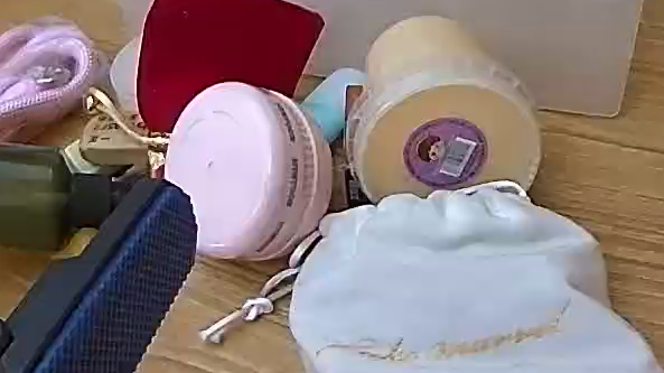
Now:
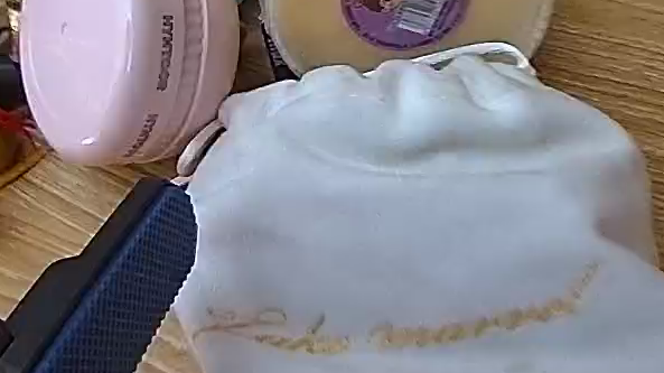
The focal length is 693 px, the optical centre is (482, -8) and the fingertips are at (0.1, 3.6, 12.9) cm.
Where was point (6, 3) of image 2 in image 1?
[147, 146]
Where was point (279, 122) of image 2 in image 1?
[368, 228]
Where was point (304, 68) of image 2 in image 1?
[378, 197]
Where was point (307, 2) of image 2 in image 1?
[382, 156]
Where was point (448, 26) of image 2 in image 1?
[472, 171]
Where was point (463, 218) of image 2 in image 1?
[487, 279]
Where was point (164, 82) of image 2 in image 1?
[291, 201]
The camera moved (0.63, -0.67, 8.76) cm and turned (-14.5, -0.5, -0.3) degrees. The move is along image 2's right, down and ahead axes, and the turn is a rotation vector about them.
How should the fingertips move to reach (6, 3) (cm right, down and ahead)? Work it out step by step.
Same point in image 1: (147, 146)
Lens distortion: too large to triangulate
Depth by eye ≈ 16.3 cm
Right of the camera ≈ -13.5 cm
Down from the camera ≈ 0.3 cm
From the fingertips = (right, down, depth) - fingertips = (-13.5, 0.3, 16.3) - (0.1, 3.6, 12.9) = (-13.6, -3.3, 3.4) cm
Between the fingers? no
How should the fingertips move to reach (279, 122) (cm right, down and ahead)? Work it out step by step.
Same point in image 1: (368, 228)
Lens distortion: small
Corrected for the turn = (368, 228) rotated by (14.5, 0.5, 0.3) degrees = (379, 43)
Disparity in x = 379 - 279 = 100 px
Pixels from centre = 379 - 482 = -103 px
Depth = (focal length * move right - pixels from centre * move ahead) / disparity = (693 * 0.63 - (-103) * 8.76) / 100 = (436.59 - (-902.28)) / 100 = 1338.87 / 100 = 13.4 cm
Right of the camera ≈ -4.1 cm
Down from the camera ≈ 2.6 cm
From the fingertips = (right, down, depth) - fingertips = (-4.1, 2.6, 13.4) - (0.1, 3.6, 12.9) = (-4.2, -1.0, 0.5) cm
Between the fingers? maybe
